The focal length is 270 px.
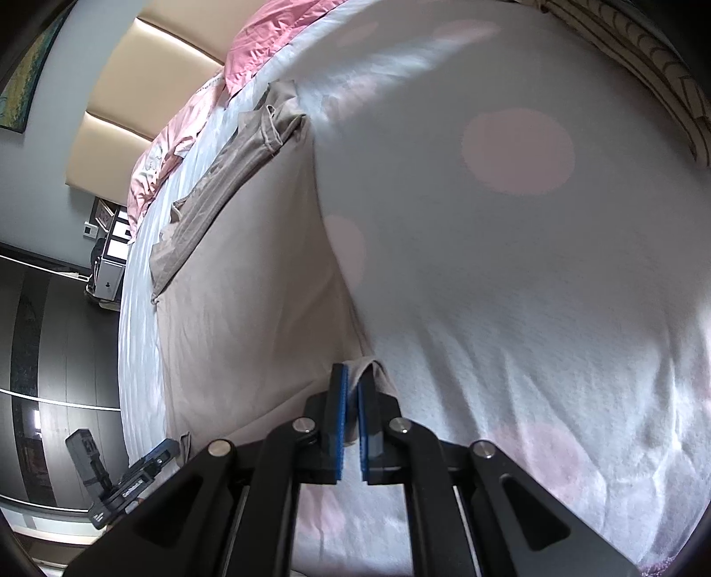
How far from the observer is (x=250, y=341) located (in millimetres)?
222

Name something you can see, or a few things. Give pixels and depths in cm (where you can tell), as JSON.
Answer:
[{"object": "cream headboard", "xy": [147, 80]}, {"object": "bed sheet", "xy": [511, 289], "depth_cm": 11.5}]

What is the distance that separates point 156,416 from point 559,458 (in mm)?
560

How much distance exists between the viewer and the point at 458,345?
126 mm

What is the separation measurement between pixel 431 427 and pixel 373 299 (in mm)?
80

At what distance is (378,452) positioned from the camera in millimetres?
64

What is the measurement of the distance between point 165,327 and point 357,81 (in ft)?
1.436

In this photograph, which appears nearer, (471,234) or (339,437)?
(339,437)

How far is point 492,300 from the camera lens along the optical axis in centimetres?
12.0

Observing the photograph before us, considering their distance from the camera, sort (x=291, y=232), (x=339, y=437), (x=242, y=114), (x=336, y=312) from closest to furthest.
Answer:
1. (x=339, y=437)
2. (x=336, y=312)
3. (x=291, y=232)
4. (x=242, y=114)

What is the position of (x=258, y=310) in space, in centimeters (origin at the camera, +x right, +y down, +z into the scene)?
(-7.8, 1.0, 22.1)

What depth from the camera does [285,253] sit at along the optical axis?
21.5 cm

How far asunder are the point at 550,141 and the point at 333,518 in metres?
0.283

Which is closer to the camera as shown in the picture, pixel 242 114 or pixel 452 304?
pixel 452 304

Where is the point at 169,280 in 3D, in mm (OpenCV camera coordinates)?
(-309, -30, 387)

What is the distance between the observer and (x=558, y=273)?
3.99 inches

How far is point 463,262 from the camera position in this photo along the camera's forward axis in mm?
132

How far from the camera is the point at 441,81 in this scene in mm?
159
